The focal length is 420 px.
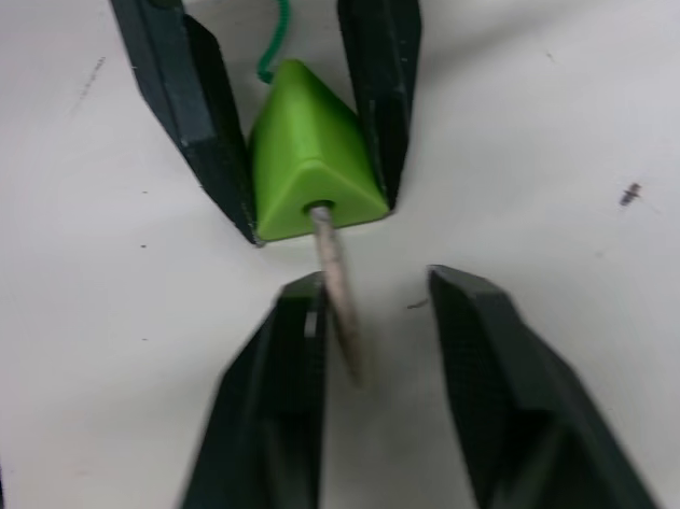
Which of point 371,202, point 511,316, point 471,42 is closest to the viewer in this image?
point 511,316

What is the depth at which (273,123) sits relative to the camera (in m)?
0.09

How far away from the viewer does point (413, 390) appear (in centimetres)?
9.0

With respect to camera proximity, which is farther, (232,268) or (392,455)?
(232,268)

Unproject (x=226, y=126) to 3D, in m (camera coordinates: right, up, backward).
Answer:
(-0.025, 0.028, -0.091)

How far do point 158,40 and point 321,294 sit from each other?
0.06 m

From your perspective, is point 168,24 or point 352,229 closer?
point 168,24

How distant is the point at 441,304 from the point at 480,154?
0.04 meters

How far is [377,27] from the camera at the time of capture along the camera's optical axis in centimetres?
8.2

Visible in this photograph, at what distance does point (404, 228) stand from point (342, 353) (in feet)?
0.11

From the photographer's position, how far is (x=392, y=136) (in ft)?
0.30

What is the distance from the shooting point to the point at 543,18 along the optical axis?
0.396 feet

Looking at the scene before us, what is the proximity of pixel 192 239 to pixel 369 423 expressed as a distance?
0.06m

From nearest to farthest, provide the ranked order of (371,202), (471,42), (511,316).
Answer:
(511,316), (371,202), (471,42)

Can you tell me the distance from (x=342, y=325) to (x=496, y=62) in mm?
84

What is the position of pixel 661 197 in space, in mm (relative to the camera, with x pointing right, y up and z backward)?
(81, 14, -106)

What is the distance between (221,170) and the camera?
0.09m

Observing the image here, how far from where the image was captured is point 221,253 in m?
0.11

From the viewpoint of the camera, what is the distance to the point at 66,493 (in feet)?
0.30

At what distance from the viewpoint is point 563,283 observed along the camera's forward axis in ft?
0.33

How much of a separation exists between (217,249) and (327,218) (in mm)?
31

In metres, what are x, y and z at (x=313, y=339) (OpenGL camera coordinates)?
(-0.005, -0.015, -0.075)
